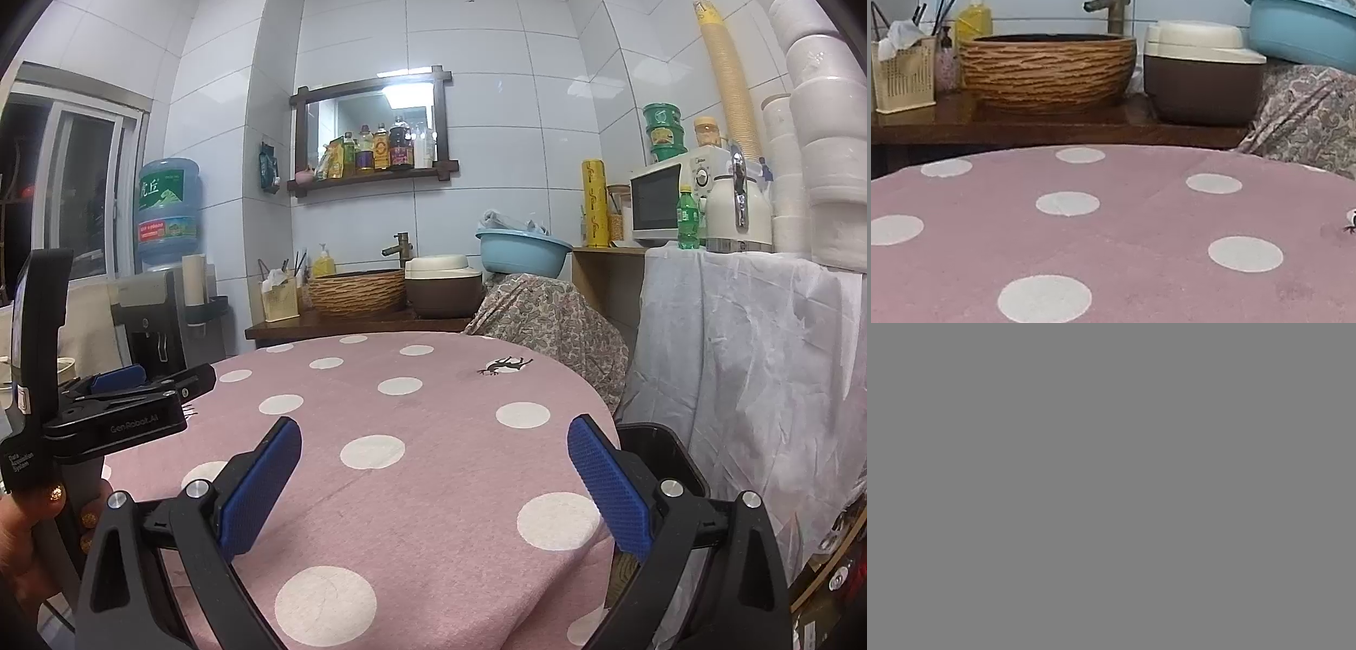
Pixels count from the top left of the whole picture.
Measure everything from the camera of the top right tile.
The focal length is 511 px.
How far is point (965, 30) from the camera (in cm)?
118.4
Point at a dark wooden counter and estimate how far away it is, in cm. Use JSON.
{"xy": [986, 125], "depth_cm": 89.9}
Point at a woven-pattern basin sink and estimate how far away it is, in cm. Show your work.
Pixel: (1048, 67)
Opposite edges: (1048, 34), (1048, 111)
Span in the image = 111 − 34 = 77 px
True span ≈ 14.6 cm
Distance = focal length × true span / span in the image = 511 × 14.6 / 77 = 96.9 cm
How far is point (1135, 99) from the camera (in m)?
1.14
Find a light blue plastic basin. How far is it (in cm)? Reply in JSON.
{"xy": [1310, 32], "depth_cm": 98.5}
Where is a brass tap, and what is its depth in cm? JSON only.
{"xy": [1112, 2], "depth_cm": 118.7}
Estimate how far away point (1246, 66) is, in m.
0.89
